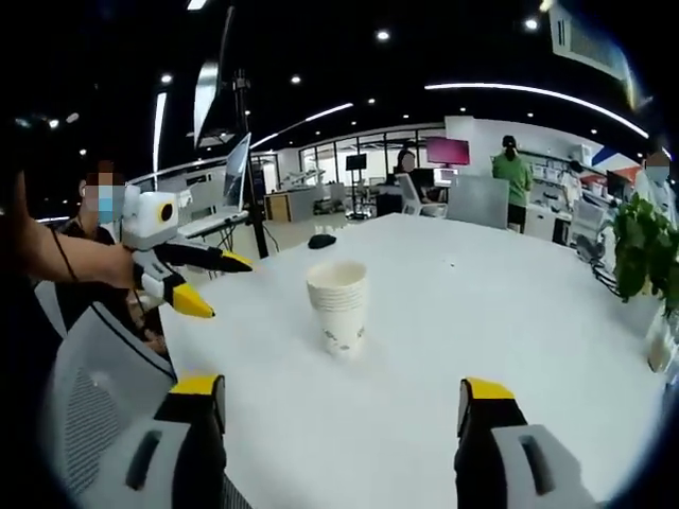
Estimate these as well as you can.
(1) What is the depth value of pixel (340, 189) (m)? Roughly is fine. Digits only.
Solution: 5.23
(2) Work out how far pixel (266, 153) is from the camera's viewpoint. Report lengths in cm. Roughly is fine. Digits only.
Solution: 501
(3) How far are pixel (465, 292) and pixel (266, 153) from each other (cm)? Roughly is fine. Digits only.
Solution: 600
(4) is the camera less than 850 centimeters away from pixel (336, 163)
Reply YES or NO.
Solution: YES.
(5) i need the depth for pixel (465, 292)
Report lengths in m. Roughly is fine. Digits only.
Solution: 0.41
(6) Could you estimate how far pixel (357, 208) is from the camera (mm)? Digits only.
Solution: 5256
